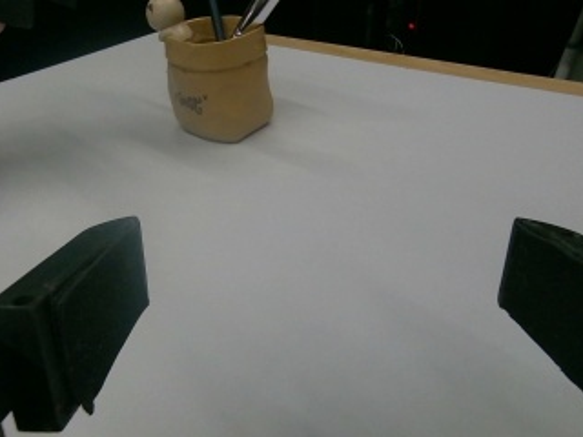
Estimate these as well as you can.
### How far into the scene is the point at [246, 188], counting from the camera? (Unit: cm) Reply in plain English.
Around 26.1 centimetres.

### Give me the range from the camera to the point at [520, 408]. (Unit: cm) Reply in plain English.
Approximately 14.1 centimetres.

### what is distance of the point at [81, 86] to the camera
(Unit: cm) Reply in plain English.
Somewhere near 43.5 centimetres.

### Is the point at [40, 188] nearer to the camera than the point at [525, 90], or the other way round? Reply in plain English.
The point at [40, 188] sits closer.

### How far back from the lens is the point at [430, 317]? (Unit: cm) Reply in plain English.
Roughly 17.4 centimetres.

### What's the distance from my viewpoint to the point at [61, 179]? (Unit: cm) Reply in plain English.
Approximately 28.5 centimetres.

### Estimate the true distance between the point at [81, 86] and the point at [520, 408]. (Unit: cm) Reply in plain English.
Around 48.2 centimetres.

